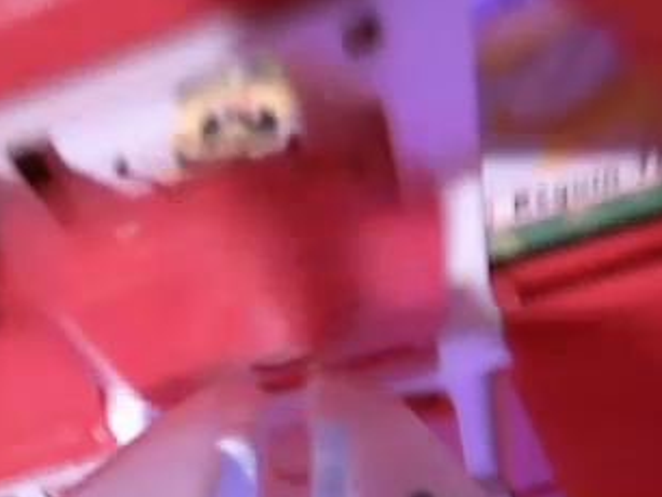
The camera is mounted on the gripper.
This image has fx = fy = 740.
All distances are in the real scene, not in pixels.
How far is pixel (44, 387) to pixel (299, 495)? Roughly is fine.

4 cm

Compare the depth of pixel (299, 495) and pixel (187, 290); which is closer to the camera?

Pixel (187, 290)

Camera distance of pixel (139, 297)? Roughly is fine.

6 cm

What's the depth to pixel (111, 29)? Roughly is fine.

4 cm

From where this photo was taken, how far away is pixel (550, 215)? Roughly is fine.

7 cm

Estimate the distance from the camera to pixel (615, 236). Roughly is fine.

7 cm

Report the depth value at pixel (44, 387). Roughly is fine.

6 cm

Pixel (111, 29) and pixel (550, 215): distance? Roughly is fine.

4 cm

